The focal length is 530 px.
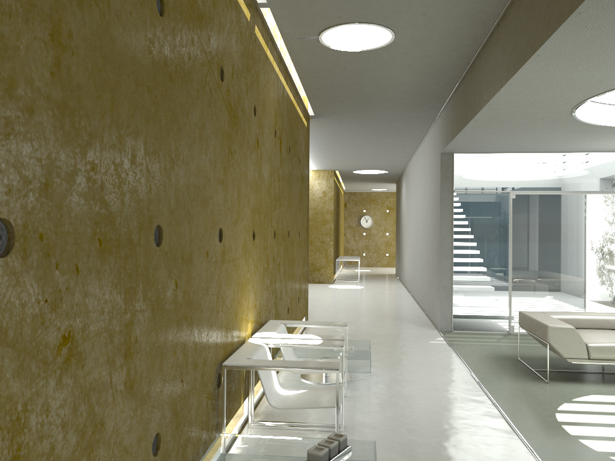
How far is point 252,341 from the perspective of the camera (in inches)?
154

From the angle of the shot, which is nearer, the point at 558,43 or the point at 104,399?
the point at 104,399

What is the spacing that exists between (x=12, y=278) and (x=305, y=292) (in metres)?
6.83

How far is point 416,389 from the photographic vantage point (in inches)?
197

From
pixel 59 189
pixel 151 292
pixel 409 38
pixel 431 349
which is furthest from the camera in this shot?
pixel 431 349

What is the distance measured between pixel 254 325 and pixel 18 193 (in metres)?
3.10

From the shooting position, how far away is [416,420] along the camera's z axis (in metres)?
4.19

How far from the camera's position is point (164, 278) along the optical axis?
2.38 m

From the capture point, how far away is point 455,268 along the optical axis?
8.05 meters

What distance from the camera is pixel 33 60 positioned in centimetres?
143

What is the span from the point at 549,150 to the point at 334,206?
8.65m

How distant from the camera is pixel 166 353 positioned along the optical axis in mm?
2405

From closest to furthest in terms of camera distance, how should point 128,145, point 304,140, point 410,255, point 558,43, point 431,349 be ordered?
1. point 128,145
2. point 558,43
3. point 431,349
4. point 304,140
5. point 410,255

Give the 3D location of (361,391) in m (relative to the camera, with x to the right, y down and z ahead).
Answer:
(0.50, 1.50, 4.94)

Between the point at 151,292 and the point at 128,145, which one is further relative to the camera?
the point at 151,292

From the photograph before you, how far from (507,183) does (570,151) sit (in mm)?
1001

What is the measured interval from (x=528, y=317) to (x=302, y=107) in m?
4.07

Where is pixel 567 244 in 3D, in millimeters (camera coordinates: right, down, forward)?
(3824, 208, 7842)

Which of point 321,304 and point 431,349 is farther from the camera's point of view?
point 321,304

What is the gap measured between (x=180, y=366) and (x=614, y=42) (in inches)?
129

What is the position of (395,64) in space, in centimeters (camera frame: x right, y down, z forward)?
(95, -180, 576)

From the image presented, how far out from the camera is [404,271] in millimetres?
15105

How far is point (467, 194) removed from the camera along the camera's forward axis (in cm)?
803
